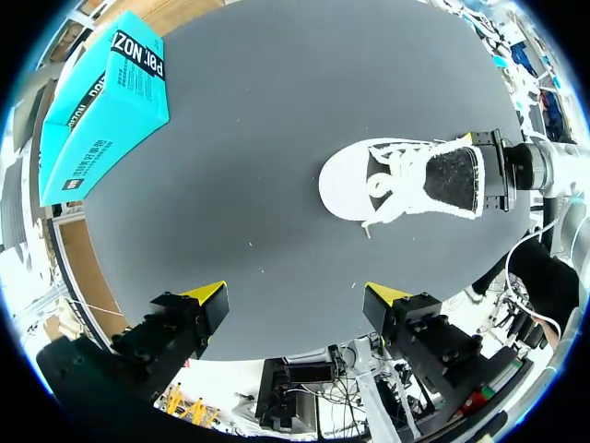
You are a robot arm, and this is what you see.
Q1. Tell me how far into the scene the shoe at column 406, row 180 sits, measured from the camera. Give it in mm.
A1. About 167 mm

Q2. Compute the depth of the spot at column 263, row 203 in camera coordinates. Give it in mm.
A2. About 252 mm

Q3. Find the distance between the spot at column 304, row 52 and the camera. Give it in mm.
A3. About 214 mm

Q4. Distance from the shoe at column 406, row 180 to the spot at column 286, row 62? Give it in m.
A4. About 0.231 m

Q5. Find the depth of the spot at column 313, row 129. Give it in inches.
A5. About 9.3 in

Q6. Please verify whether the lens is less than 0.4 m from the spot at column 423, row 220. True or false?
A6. True

